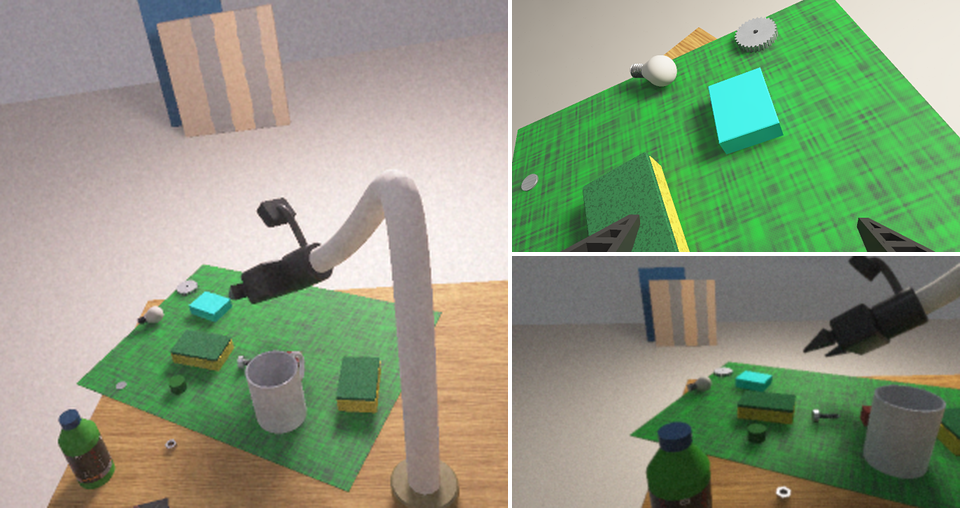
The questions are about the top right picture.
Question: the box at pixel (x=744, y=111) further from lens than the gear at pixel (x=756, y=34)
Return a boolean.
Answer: False

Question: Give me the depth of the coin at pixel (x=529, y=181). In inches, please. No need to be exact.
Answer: 14in

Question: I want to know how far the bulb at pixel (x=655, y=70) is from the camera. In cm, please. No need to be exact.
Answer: 35cm

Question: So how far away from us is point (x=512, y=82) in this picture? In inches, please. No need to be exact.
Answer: 69in

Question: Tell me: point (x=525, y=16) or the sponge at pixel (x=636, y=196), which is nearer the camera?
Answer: The sponge at pixel (x=636, y=196)

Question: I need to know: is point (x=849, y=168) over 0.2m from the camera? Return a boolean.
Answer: True

